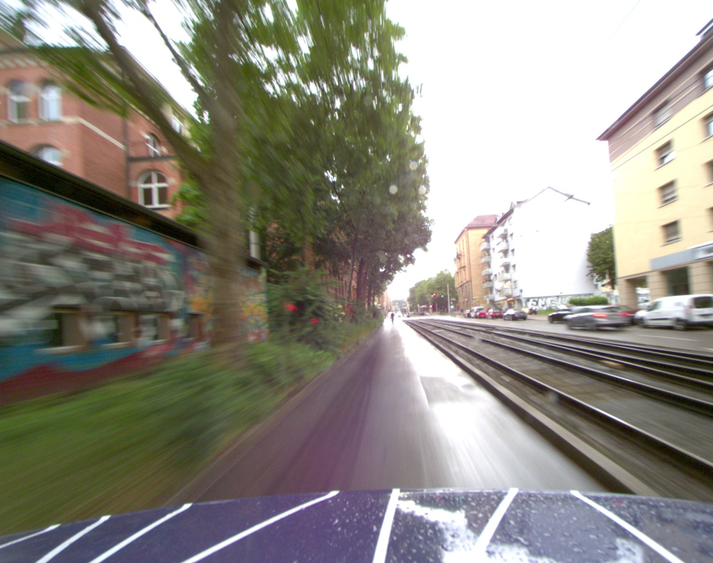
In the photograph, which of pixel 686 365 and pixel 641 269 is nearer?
pixel 686 365

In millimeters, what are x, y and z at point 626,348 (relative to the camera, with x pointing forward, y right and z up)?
(9499, 8239, -2032)

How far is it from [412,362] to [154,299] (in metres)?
7.43

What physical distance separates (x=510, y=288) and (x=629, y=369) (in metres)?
54.4

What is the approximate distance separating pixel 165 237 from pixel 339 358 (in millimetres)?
7406

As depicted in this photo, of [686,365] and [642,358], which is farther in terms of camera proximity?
[642,358]

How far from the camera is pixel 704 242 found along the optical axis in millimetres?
18981

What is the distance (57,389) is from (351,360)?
7700 millimetres

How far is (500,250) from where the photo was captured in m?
63.9

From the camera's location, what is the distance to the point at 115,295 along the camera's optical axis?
902 cm

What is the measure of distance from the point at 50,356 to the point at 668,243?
104 ft

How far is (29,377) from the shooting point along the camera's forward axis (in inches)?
270

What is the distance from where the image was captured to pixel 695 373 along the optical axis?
594 cm

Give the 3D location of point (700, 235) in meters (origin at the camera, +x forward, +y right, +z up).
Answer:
(19.61, 21.51, 2.89)

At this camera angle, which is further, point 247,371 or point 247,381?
point 247,371

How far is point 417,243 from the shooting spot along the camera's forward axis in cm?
2716

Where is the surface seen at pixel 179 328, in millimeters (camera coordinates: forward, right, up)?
(11190, -5240, -1480)

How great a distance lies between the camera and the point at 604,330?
16.8 metres

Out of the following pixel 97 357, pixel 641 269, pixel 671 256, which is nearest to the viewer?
pixel 97 357

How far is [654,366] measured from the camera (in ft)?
23.2

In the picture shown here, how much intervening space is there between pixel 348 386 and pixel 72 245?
6.48m

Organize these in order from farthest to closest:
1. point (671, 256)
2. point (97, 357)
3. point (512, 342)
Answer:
point (671, 256) → point (512, 342) → point (97, 357)

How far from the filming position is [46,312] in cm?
733
